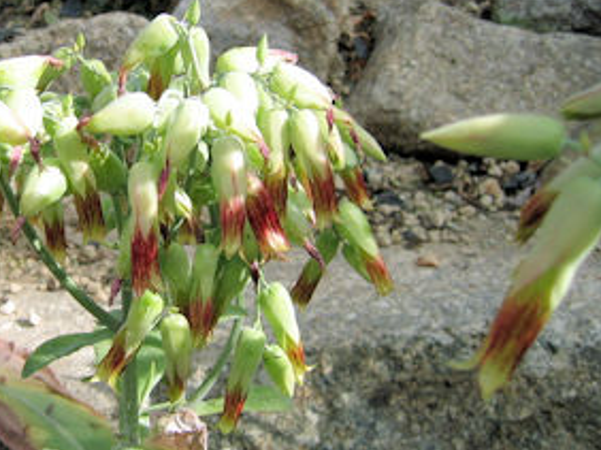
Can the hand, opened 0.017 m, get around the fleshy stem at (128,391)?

Yes

